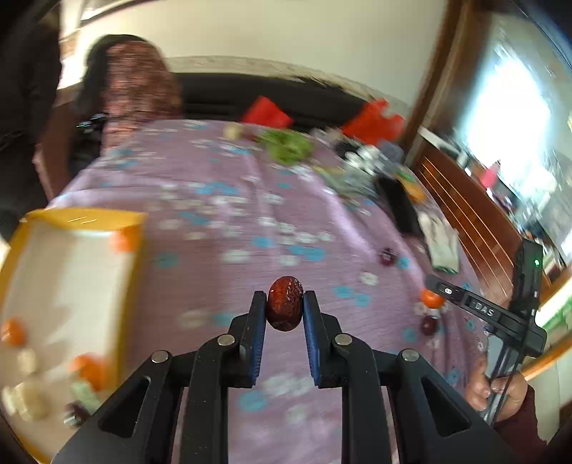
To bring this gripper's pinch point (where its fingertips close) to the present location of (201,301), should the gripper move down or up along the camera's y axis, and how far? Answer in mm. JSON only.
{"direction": "down", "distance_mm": 31}

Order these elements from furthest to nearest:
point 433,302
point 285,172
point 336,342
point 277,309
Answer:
point 285,172, point 433,302, point 277,309, point 336,342

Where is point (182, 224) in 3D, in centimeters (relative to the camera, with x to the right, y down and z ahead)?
(-14.3, -2.2, 28.4)

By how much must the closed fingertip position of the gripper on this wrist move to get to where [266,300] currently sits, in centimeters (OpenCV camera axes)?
(-0.9, -0.4, -2.3)

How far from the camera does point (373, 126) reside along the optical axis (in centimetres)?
102.8

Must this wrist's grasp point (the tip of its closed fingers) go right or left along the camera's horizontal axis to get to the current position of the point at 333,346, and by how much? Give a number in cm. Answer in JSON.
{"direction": "right", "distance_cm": 1.7}

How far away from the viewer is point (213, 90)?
45.17 inches

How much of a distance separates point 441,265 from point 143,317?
1.455 feet

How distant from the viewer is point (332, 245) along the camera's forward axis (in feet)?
1.051

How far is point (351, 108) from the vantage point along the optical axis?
130.3 centimetres

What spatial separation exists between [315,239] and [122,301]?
262mm

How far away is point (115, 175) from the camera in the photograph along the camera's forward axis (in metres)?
0.318

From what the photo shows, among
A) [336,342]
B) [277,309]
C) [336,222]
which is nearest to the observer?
[336,342]

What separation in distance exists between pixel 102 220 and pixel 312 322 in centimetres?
29.1

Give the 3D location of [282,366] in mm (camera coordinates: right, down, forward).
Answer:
(-2, 122, 188)

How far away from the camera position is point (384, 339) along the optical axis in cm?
22.6

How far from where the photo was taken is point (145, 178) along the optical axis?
1.090 ft

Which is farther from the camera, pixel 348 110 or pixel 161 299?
pixel 348 110

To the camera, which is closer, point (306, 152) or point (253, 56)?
point (306, 152)

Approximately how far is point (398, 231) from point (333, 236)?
0.467ft

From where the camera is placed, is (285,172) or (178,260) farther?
(285,172)

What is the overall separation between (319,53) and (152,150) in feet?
4.868

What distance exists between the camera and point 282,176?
0.425 metres

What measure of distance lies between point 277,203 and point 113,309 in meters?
0.285

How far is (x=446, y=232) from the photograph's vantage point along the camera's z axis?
1.246 ft

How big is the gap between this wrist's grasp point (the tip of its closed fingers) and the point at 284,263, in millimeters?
147

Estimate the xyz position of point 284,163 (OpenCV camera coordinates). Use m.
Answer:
(-0.002, -0.170, 0.464)
